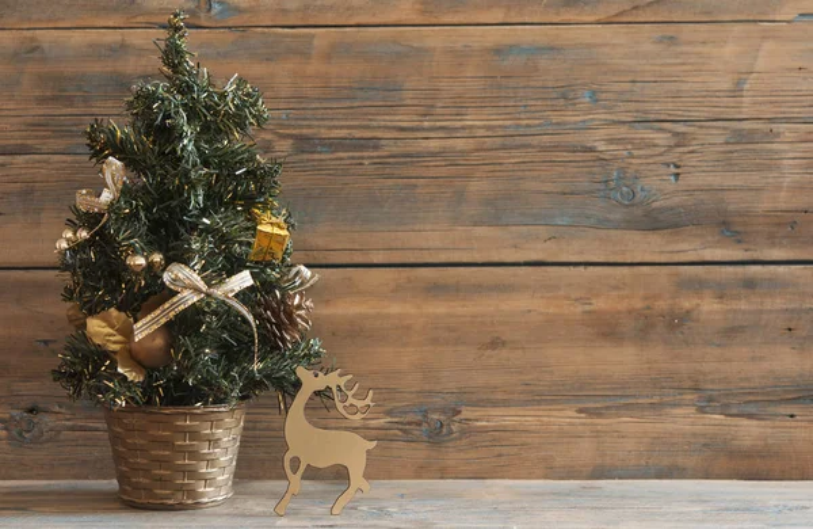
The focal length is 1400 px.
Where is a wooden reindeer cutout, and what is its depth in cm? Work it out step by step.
Pixel: (325, 440)
Endpoints: (331, 372), (331, 513)
Span in pixels = 513 - 372 = 141 px
Physical span ≈ 9.8 cm
Depth = focal length · physical span / span in pixels = 1400 · 9.8 / 141 = 97.3 cm
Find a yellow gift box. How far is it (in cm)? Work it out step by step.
Pixel: (270, 238)
Endpoints: (264, 259), (273, 216)
Span in pixels = √((273 - 264)² + (259 - 216)²) = 44 px
Physical span ≈ 3.1 cm
Depth = focal length · physical span / span in pixels = 1400 · 3.1 / 44 = 98.6 cm
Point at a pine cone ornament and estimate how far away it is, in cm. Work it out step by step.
Pixel: (285, 316)
Endpoints: (281, 290), (289, 347)
Span in pixels = √((289 - 281)² + (347 - 290)²) = 58 px
Physical span ≈ 4.1 cm
Depth = focal length · physical span / span in pixels = 1400 · 4.1 / 58 = 99.0 cm
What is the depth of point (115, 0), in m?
1.11
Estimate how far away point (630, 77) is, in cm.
111.8
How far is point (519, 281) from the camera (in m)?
1.11
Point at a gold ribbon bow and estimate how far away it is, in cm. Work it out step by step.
Pixel: (193, 296)
Endpoints: (136, 323), (252, 284)
Span in pixels = √((252 - 136)² + (323 - 284)²) = 122 px
Physical span ≈ 8.4 cm
Depth = focal length · physical span / span in pixels = 1400 · 8.4 / 122 = 96.4 cm
